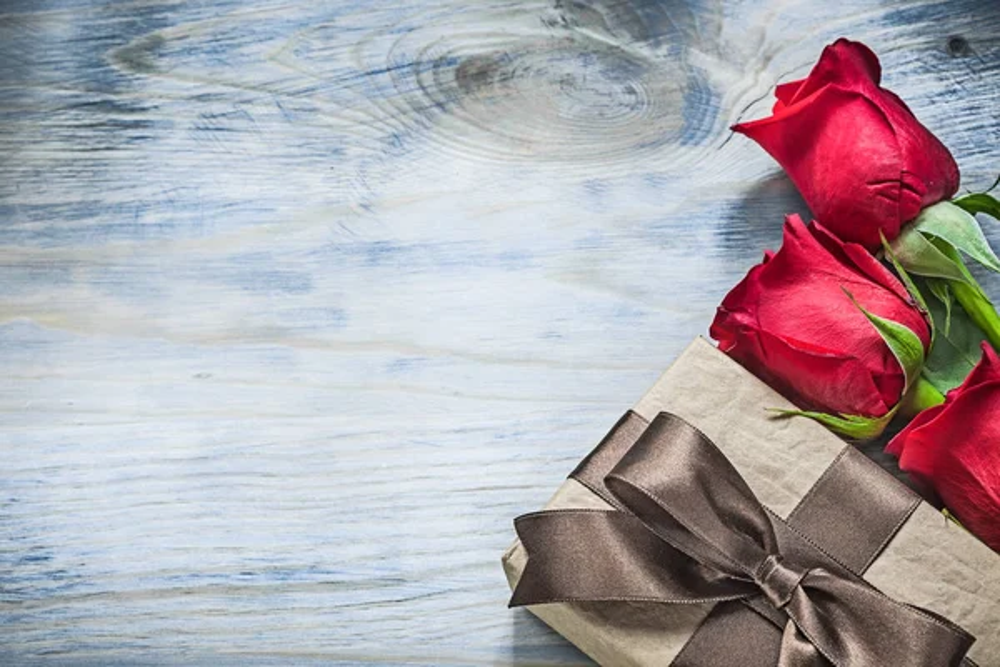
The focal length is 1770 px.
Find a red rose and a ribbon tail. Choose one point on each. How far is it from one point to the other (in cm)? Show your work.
Red rose: pixel (854, 147), depth ≈ 53.7 cm
Ribbon tail: pixel (610, 562), depth ≈ 52.1 cm
Offset in the image plane ≈ 14.5 cm
Depth offset = 53.7 - 52.1 = 1.6 cm
Straight-line distance = √(offset in the image plane² + depth offset²) = √(14.5² + 1.6²) = 14.6 cm
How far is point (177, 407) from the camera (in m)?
0.607
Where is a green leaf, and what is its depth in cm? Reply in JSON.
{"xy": [845, 422], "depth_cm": 52.9}
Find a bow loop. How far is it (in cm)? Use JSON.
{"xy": [694, 497], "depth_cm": 51.6}
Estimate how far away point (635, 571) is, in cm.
51.9
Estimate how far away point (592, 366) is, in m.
0.603
